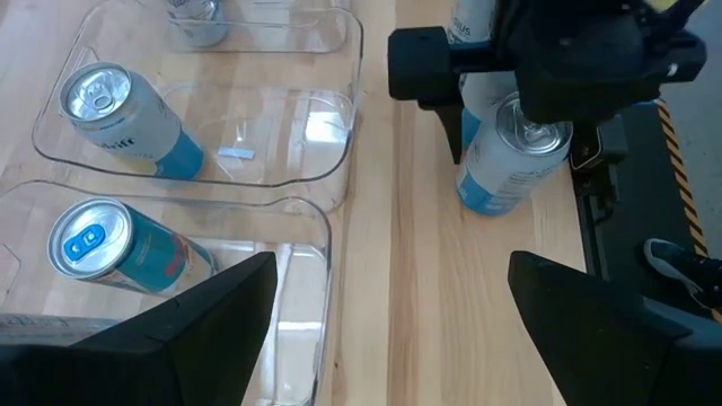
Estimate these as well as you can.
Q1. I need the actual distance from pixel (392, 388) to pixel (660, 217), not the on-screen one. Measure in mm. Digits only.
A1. 1297

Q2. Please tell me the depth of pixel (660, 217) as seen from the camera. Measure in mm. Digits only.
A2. 1187

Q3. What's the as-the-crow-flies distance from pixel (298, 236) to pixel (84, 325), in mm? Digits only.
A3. 186

